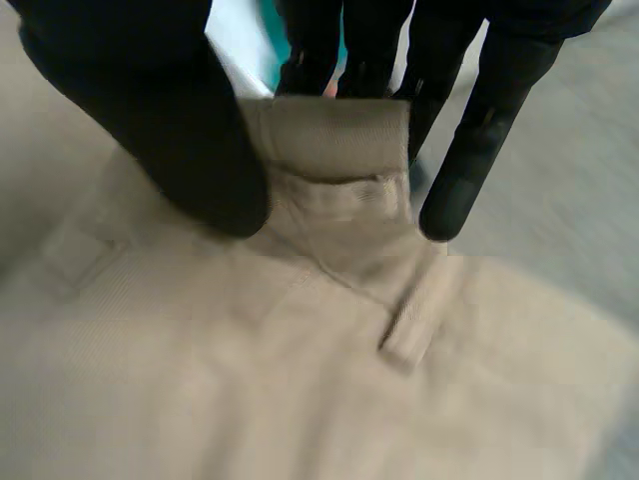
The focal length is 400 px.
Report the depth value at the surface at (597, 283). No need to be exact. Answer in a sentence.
The photo places the surface at (597, 283) at a depth of 567 mm.

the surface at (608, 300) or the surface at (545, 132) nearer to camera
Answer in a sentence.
Of the two, the surface at (608, 300) and the surface at (545, 132), the one nearest the camera is the surface at (608, 300).

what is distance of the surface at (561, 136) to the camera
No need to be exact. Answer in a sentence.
The camera's distance to the surface at (561, 136) comes out to 696 mm.

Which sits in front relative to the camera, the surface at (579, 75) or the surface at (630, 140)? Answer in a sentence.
Out of the surface at (579, 75) and the surface at (630, 140), closest to the camera is the surface at (630, 140).

